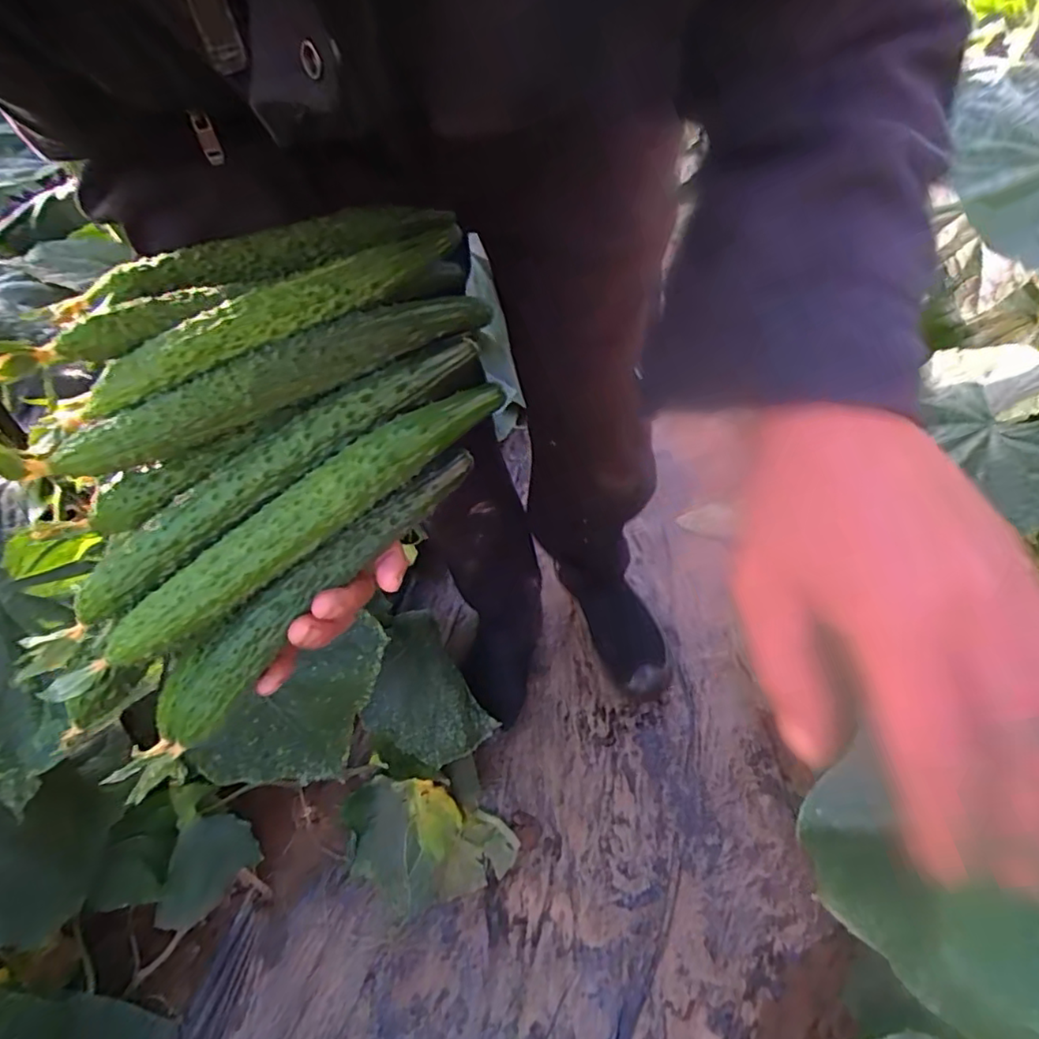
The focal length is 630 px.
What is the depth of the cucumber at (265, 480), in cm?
35.1
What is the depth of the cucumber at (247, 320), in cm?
35.5
